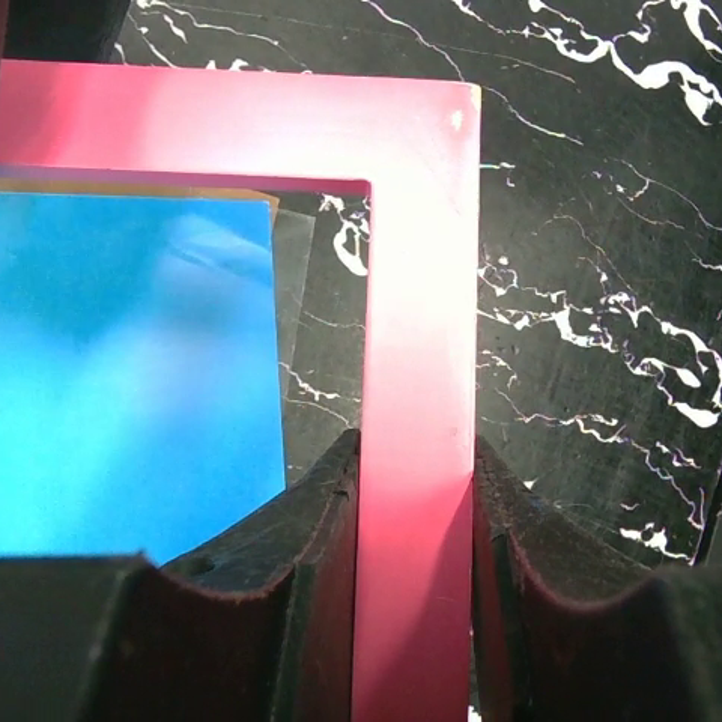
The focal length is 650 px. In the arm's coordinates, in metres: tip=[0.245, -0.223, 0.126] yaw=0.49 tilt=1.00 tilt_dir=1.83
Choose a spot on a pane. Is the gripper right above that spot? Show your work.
Pane: pixel (41, 417)
Where the gripper would land: (321, 434)
Offset right in the image ≈ -0.096 m
Offset up in the image ≈ 0.006 m
Image right, in the arm's axes = (cos(yaw), sin(yaw)) = (cos(0.49), sin(0.49)) = (0.882, 0.471)
Image up, in the arm's axes = (-sin(yaw), cos(yaw)) = (-0.471, 0.882)
Move = offset right * image right + offset up * image up = -0.096 * (0.882, 0.471) + 0.006 * (-0.471, 0.882) = (-0.087, -0.040) m
New position = tip + move = (0.245, -0.223) + (-0.087, -0.040) = (0.158, -0.263) m
Distance to move = sqrt((-0.087)^2 + (-0.040)^2) = 0.096 m
Lined up (within 0.02 m)? 0.096 >= 0.02, so no
